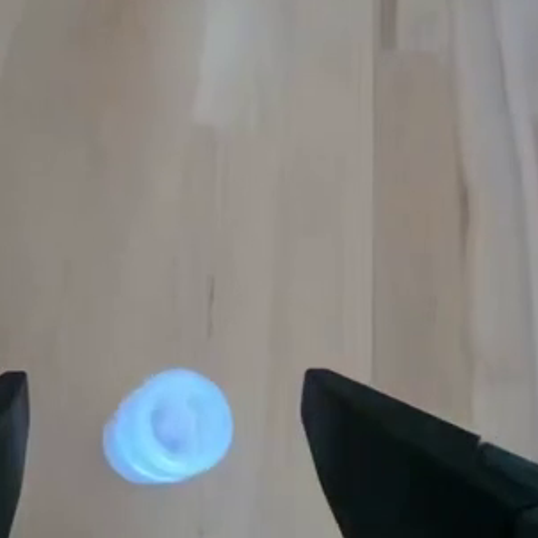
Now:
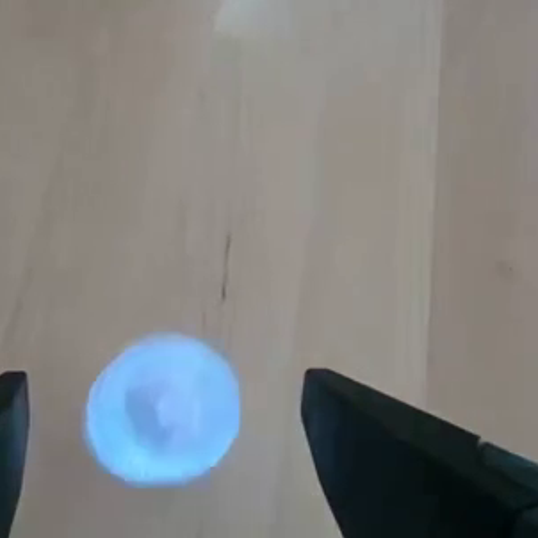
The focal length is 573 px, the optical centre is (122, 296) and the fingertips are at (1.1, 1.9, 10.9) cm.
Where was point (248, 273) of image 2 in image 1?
[229, 314]
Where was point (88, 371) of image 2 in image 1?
[107, 402]
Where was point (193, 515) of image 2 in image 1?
[192, 517]
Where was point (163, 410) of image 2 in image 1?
[168, 429]
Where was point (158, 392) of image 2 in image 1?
[164, 415]
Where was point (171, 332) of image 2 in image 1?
[170, 364]
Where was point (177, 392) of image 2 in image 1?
[179, 413]
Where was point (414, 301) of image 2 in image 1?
[360, 332]
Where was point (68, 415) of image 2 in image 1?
[90, 435]
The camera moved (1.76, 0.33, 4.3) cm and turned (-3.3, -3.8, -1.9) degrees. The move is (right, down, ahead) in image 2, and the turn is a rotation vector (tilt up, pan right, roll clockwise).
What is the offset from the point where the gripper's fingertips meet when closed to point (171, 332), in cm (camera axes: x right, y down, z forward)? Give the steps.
Same point in image 1: (170, 364)
Lens distortion: small
Without the rotation = (170, 364) rotated by (3.3, 3.8, 1.9) degrees = (206, 333)
Parallax in x = 206 - 171 = 35 px
Pixels from centre = 206 - 122 = 84 px
Depth = (focal length * move right - pixels from centre * move ahead) / parallax = (573 * 1.76 - 84 * 4.3) / 35 = (1008.48 - 361.2) / 35 = 647.28 / 35 = 18.5 cm
Right of the camera = (x - centre x) * depth / focal length = (171 - 122) * 18.5 / 573 = 1.6 cm
Down from the camera = (y - centre y) * depth / focal length = (332 - 296) * 18.5 / 573 = 1.2 cm
Offset = (right, down, depth) - fingertips = (1.6, 1.2, 18.5) - (1.1, 1.9, 10.9) = (0.5, -0.7, 7.6) cm
If I closed now, would that point be between the fingertips? no
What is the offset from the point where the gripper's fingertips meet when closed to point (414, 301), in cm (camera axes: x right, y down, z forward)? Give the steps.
Same point in image 1: (360, 332)
Lens distortion: small
Without the rotation = (360, 332) rotated by (3.3, 3.8, 1.9) degrees = (404, 308)
Parallax in x = 404 - 414 = -10 px
Pixels from centre = 404 - 122 = 282 px
Depth = (focal length * move right - pixels from centre * move ahead) / parallax = (573 * 1.76 - 282 * 4.3) / (-10) = (1008.48 - 1212.6) / (-10) = -204.12 / (-10) = 20.4 cm
Right of the camera = (x - centre x) * depth / focal length = (414 - 122) * 20.4 / 573 = 10.4 cm
Down from the camera = (y - centre y) * depth / focal length = (301 - 296) * 20.4 / 573 = 0.2 cm
Offset = (right, down, depth) - fingertips = (10.4, 0.2, 20.4) - (1.1, 1.9, 10.9) = (9.3, -1.7, 9.5) cm
If I closed now, would that point be between the fingertips? no
